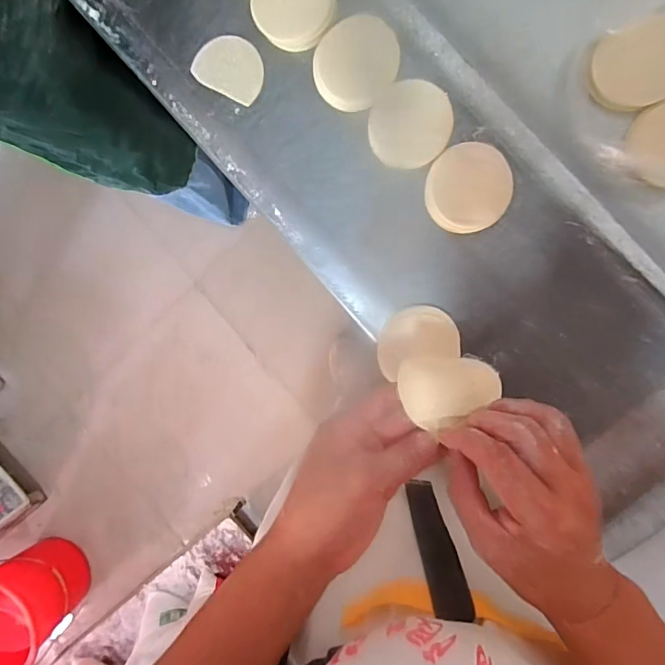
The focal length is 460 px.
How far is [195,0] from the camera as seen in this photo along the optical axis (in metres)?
0.53

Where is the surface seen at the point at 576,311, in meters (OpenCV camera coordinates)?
(0.267, -0.023, 0.505)

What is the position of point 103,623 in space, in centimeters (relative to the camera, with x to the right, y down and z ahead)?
(-74.2, 94.4, 149.8)

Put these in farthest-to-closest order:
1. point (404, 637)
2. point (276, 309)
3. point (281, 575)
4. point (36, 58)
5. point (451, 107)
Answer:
point (276, 309)
point (36, 58)
point (451, 107)
point (281, 575)
point (404, 637)

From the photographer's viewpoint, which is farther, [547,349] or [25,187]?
[25,187]

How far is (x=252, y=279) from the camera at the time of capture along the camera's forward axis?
4.718 ft

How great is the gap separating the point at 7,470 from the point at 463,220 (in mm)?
1780

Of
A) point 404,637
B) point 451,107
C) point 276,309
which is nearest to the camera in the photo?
point 404,637

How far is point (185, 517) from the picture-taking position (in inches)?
60.08

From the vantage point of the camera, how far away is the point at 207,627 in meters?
0.31

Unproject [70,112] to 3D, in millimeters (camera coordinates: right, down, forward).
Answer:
(-375, -315, 663)

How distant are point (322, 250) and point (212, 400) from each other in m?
1.08

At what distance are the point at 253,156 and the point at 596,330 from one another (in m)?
0.43

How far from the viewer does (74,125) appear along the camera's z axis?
691 mm

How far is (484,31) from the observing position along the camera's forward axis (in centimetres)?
51.1

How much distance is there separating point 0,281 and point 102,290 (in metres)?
0.39

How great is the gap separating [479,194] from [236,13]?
1.113 feet

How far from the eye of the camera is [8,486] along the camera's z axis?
1500 millimetres

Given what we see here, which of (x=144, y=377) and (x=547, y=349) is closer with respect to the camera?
(x=547, y=349)

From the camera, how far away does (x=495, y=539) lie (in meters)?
0.31

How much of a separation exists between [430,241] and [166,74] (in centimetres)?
36.5

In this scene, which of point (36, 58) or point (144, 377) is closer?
point (36, 58)

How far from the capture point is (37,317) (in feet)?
5.39
